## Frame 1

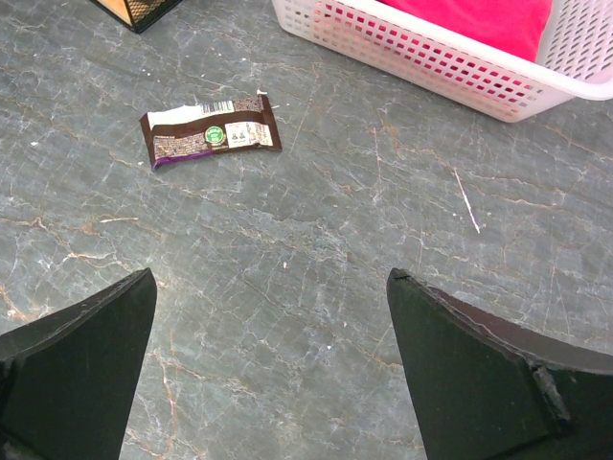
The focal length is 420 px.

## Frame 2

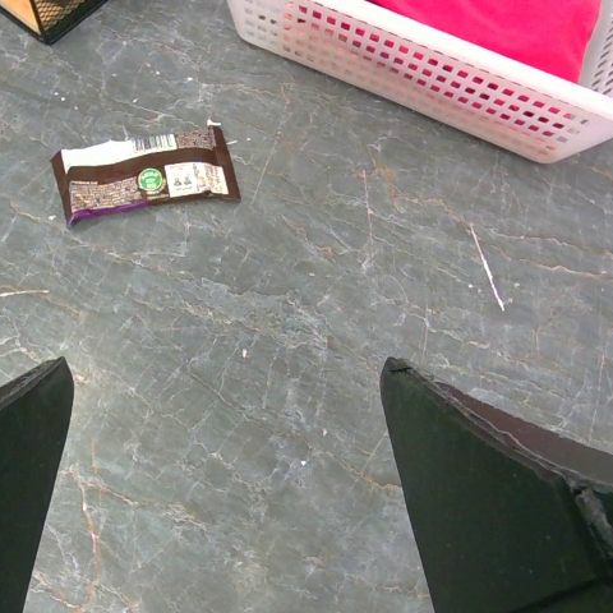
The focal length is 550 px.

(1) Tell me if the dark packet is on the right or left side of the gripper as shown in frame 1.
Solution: Left
